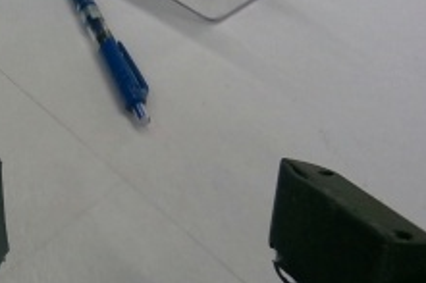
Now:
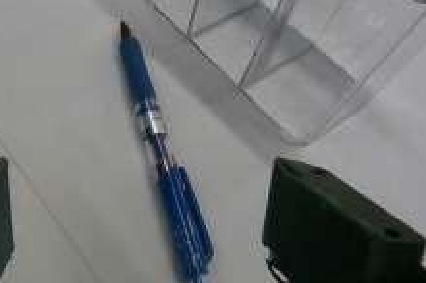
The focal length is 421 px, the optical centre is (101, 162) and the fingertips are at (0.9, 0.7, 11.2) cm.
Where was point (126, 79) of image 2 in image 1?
out of view
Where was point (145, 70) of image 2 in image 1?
out of view
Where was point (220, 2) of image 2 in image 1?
out of view
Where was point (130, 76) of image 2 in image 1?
out of view
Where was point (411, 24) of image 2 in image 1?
out of view
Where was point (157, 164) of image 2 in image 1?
[96, 37]
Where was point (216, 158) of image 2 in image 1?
[148, 36]
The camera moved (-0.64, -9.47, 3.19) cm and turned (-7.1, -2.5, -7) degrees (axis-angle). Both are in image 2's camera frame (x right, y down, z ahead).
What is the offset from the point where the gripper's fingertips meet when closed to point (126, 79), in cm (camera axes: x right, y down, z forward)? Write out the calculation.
Match in image 1: out of view, so can't triangulate
Depth by eye ≈ 21.3 cm
Right of the camera = (x − centre x) × depth ÷ focal length = (126 − 101) × 21.3 ÷ 421 = 1.3 cm
Down from the camera = (y − centre y) × depth ÷ focal length = (79 − 162) × 21.3 ÷ 421 = -4.2 cm
Offset = (right, down, depth) − fingertips = (1.3, -4.2, 21.3) − (0.9, 0.7, 11.2) = (0.4, -4.9, 10.1) cm
Would the fingertips close on that exact spot? no
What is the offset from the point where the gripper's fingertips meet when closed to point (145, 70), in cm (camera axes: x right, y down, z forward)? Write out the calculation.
Match in image 1: out of view, so can't triangulate
Depth by eye ≈ 21.1 cm
Right of the camera = (x − centre x) × depth ÷ focal length = (145 − 101) × 21.1 ÷ 421 = 2.2 cm
Down from the camera = (y − centre y) × depth ÷ focal length = (70 − 162) × 21.1 ÷ 421 = -4.6 cm
Offset = (right, down, depth) − fingertips = (2.2, -4.6, 21.1) − (0.9, 0.7, 11.2) = (1.3, -5.3, 9.9) cm
Would the fingertips close on that exact spot? no
